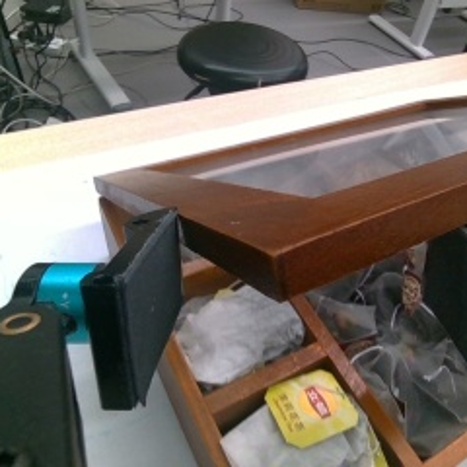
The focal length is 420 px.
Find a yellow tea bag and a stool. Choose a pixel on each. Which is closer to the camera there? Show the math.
Yellow tea bag: at (308, 401), depth ≈ 17.1 cm
Stool: at (240, 55), depth ≈ 95.7 cm
Comparison: 17.1 < 95.7
Closer: yellow tea bag
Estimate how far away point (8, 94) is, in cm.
133.9
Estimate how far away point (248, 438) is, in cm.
15.7
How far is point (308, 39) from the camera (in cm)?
210.0
